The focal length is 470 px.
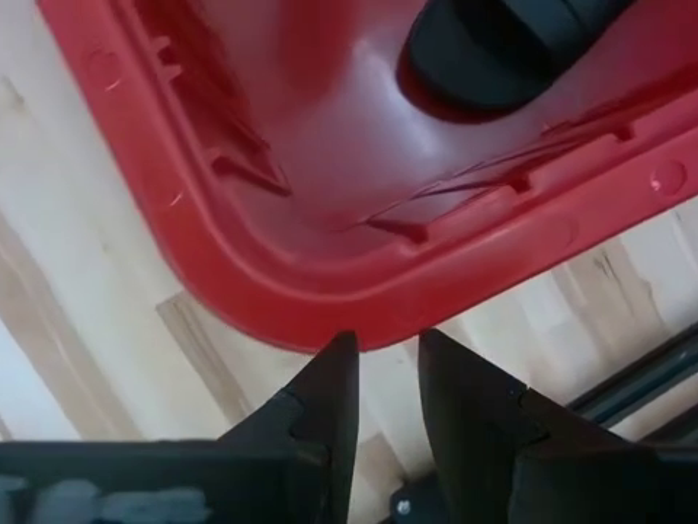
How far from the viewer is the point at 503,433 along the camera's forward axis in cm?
6.5

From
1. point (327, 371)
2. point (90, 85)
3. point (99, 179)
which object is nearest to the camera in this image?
point (327, 371)

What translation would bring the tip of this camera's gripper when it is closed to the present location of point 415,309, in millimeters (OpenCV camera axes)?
(7, -7, 13)

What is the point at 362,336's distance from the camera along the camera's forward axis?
12.2 cm

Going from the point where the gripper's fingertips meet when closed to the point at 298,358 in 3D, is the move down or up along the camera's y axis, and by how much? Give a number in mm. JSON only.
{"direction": "down", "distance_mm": 48}

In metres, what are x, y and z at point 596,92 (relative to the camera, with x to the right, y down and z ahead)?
(0.169, -0.115, 0.321)

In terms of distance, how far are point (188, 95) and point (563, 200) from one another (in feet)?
0.355

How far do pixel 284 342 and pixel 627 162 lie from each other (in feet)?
0.327

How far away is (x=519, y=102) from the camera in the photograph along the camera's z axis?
0.304 meters

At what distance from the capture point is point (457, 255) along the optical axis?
0.122 meters

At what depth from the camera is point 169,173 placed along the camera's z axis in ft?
0.384

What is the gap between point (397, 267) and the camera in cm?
12.4

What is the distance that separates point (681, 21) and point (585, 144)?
28.0 cm

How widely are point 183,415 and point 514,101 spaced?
0.989 ft

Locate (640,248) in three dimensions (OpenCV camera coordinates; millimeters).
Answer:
(211, -10, 341)

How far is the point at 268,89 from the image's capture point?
0.312m

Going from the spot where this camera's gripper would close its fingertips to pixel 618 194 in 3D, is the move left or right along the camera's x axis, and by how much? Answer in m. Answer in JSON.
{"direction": "right", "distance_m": 0.060}

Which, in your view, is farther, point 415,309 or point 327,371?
point 415,309

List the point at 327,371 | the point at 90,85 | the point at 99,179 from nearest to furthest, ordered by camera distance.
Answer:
1. the point at 327,371
2. the point at 90,85
3. the point at 99,179

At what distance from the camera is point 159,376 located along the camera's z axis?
0.321 metres

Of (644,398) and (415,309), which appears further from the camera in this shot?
(644,398)

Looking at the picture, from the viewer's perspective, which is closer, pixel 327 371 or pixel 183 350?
pixel 327 371

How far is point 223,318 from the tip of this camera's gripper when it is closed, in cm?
4.3

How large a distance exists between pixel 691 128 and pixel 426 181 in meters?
0.205

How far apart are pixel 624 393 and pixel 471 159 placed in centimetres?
19.9

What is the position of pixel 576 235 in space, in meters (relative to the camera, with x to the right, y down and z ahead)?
(0.059, -0.007, 0.122)

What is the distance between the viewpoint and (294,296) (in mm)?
120
